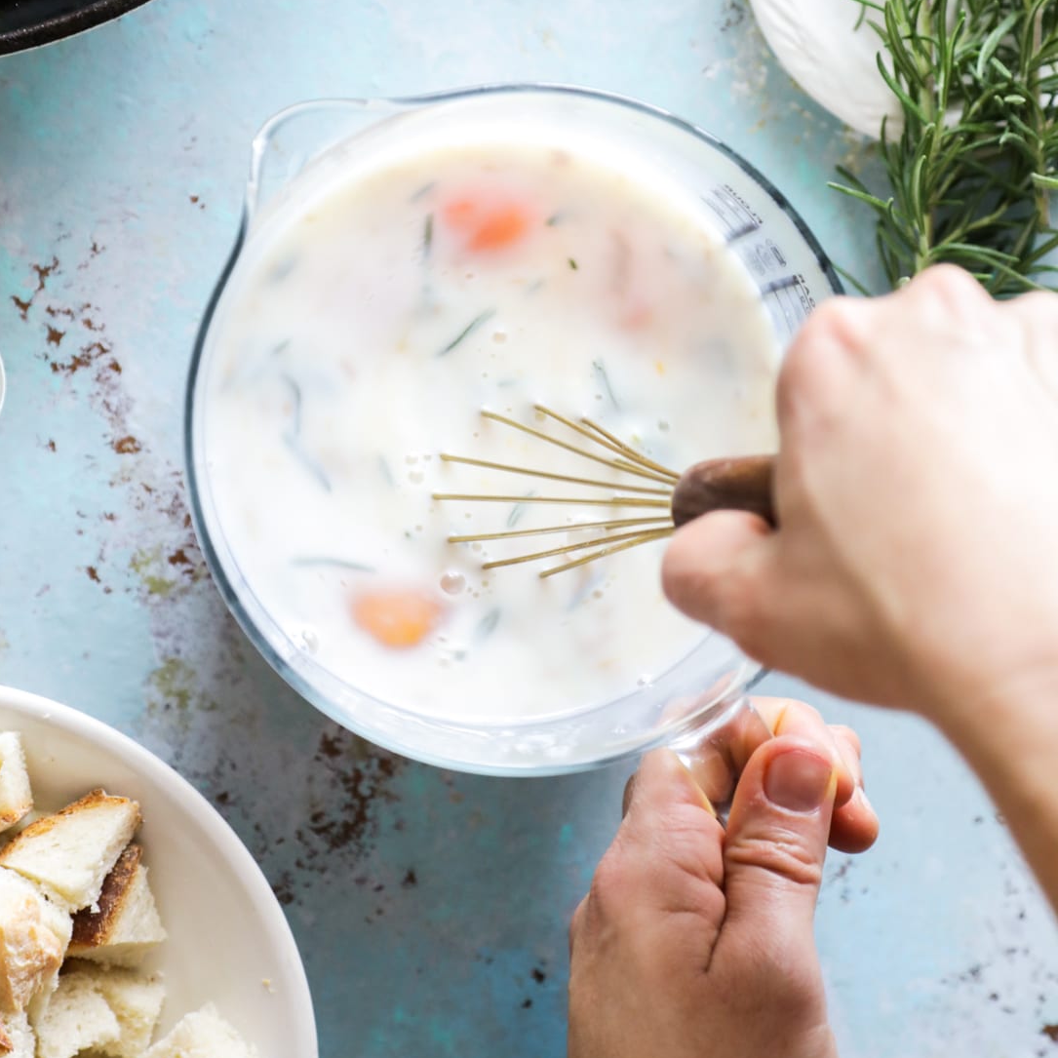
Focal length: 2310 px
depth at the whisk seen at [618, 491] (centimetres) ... 57.5
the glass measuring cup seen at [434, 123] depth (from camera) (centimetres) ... 56.7
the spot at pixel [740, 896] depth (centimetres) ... 56.3
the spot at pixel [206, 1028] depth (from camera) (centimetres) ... 56.7
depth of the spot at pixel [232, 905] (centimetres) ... 57.2
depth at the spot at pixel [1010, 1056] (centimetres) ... 61.9
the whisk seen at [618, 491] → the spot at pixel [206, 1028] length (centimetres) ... 16.6
